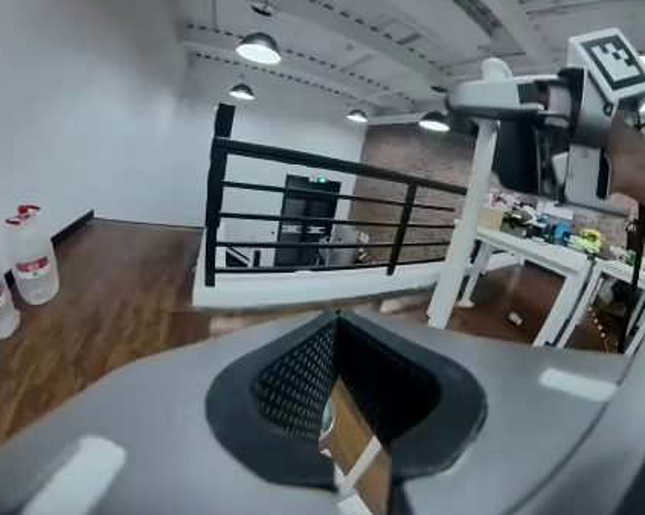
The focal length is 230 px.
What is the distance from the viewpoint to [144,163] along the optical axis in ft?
9.725

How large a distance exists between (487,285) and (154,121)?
17.588 feet

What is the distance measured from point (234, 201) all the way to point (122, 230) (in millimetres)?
4381

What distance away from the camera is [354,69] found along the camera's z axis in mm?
3756

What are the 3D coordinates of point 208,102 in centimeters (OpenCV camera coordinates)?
(-293.3, -368.0, 454.6)

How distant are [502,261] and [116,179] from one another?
5.313m

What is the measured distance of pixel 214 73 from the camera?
4238 mm

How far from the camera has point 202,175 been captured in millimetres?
5324

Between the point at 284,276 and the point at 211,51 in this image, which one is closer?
the point at 284,276

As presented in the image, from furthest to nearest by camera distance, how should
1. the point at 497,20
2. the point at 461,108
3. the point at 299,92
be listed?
the point at 299,92, the point at 497,20, the point at 461,108

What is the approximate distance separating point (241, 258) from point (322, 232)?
2.980 meters

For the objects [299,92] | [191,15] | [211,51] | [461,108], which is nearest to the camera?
[461,108]

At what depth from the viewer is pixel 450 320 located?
1.652 metres

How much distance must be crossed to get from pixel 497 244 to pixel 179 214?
657.0 cm

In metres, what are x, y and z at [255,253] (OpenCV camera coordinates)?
(-1.647, -0.062, 5.648)

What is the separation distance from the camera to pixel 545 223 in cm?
148.1

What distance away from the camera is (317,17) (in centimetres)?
190.2

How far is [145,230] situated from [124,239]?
0.910ft

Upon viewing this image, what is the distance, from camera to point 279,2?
1666mm

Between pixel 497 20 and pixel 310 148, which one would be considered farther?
pixel 310 148

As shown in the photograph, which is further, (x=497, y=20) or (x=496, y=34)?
(x=496, y=34)

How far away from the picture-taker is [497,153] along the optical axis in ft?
0.614

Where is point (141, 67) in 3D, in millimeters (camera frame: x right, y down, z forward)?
(-2366, -2205, 1825)
